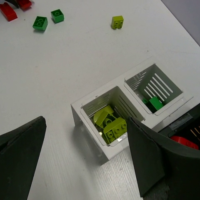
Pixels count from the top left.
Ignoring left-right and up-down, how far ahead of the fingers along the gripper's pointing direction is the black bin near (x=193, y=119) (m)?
0.064 m
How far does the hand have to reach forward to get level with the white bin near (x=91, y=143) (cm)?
7.9 cm
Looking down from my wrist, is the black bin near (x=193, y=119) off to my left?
No
